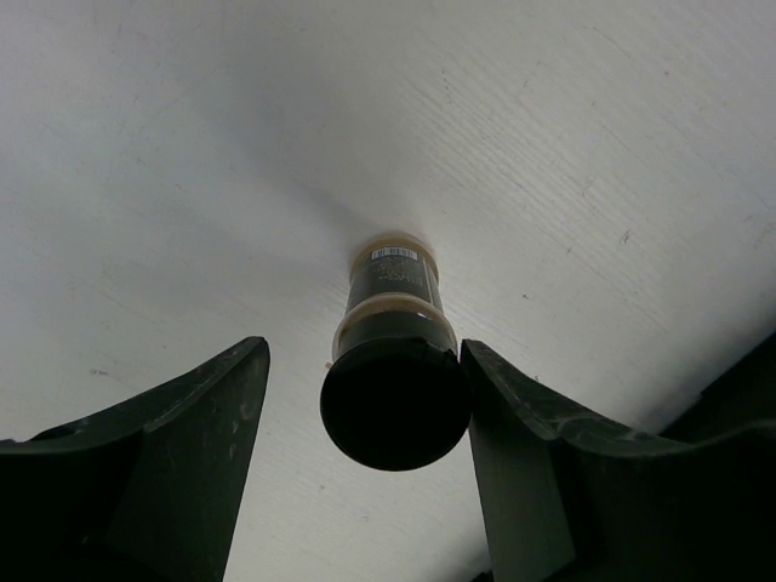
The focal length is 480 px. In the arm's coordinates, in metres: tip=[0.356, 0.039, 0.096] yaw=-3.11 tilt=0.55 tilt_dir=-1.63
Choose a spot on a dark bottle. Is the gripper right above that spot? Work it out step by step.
Dark bottle: pixel (391, 291)
Spot straight below the gripper: (361, 349)
Offset right in the image ≈ 0.009 m
Offset up in the image ≈ 0.014 m
Image right, in the arm's axes = (cos(yaw), sin(yaw)) = (cos(-3.11), sin(-3.11)) = (-1.000, -0.032)
Image up, in the arm's axes = (-sin(yaw), cos(yaw)) = (0.032, -1.000)
Move = offset right × image right + offset up × image up = 0.009 × (-1.000, -0.032) + 0.014 × (0.032, -1.000) = (-0.009, -0.014) m
Goal = tip + move = (0.356, 0.039) + (-0.009, -0.014) = (0.347, 0.025) m
Length of the move = √((-0.009)² + (-0.014)²) = 0.017 m
Lined up (within 0.02 m)? 0.017 < 0.02, so yes
